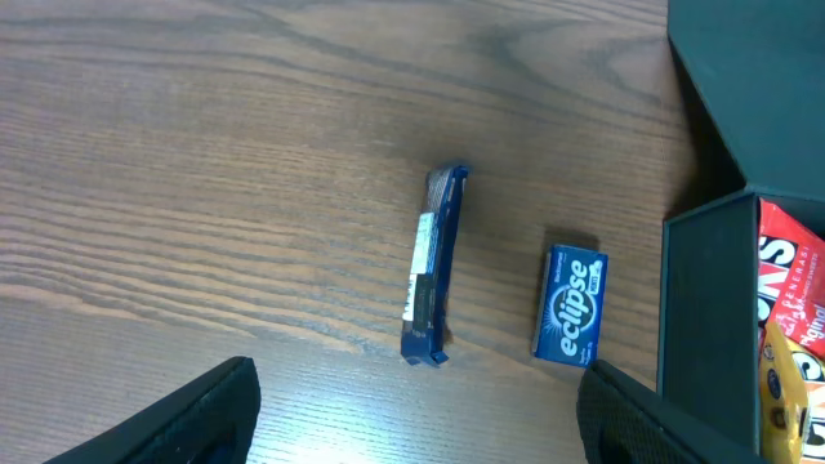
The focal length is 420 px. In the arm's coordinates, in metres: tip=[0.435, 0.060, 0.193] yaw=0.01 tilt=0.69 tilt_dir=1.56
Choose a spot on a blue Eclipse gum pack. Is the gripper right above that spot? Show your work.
Blue Eclipse gum pack: at (565, 340)
Going straight down, the gripper lands at: (406, 349)
Offset right in the picture ≈ 0.101 m
Offset up in the picture ≈ 0.006 m
Picture right, in the arm's axes = (cos(yaw), sin(yaw)) = (cos(0.01), sin(0.01)) = (1.000, 0.010)
Picture up, in the arm's axes = (-sin(yaw), cos(yaw)) = (-0.010, 1.000)
Move = offset right · picture right + offset up · picture up = 0.101 · (1.000, 0.010) + 0.006 · (-0.010, 1.000) = (0.101, 0.007) m
Target = tip + move = (0.435, 0.060) + (0.101, 0.007) = (0.536, 0.067) m
Distance to move = √(0.101² + 0.007²) = 0.101 m
Lined up (within 0.02 m)? 0.101 ≥ 0.02, so no
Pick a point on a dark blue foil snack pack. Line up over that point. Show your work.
Dark blue foil snack pack: at (426, 308)
Going straight down, the gripper lands at: (406, 349)
Offset right in the picture ≈ 0.011 m
Offset up in the picture ≈ 0.026 m
Picture right, in the arm's axes = (cos(yaw), sin(yaw)) = (cos(0.01), sin(0.01)) = (1.000, 0.010)
Picture up, in the arm's axes = (-sin(yaw), cos(yaw)) = (-0.010, 1.000)
Move = offset right · picture right + offset up · picture up = 0.011 · (1.000, 0.010) + 0.026 · (-0.010, 1.000) = (0.011, 0.026) m
Target = tip + move = (0.435, 0.060) + (0.011, 0.026) = (0.446, 0.086) m
Distance to move = √(0.011² + 0.026²) = 0.028 m
Lined up to begin with (within 0.02 m)? 0.028 ≥ 0.02, so no
